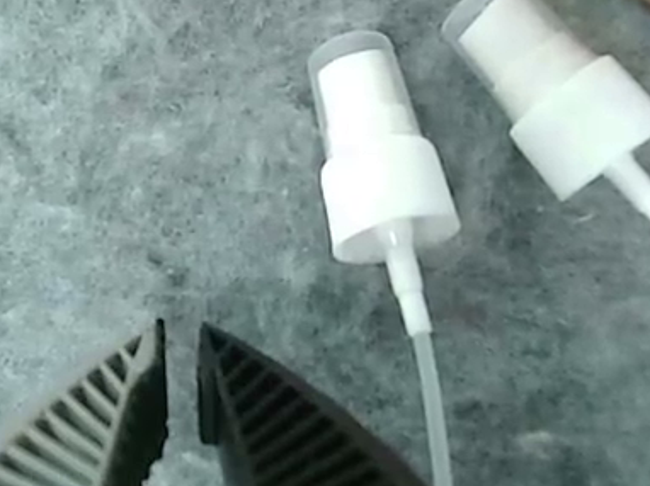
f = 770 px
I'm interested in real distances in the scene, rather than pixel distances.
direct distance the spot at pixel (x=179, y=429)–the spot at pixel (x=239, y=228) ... 3.8 cm.
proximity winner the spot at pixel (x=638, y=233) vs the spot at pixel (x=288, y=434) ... The spot at pixel (x=288, y=434).
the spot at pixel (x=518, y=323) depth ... 13.8 cm.
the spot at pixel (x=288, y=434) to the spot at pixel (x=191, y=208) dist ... 5.5 cm.
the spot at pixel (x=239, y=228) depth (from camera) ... 14.2 cm.
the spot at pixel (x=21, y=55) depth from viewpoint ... 15.1 cm.
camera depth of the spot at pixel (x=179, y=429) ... 13.6 cm.
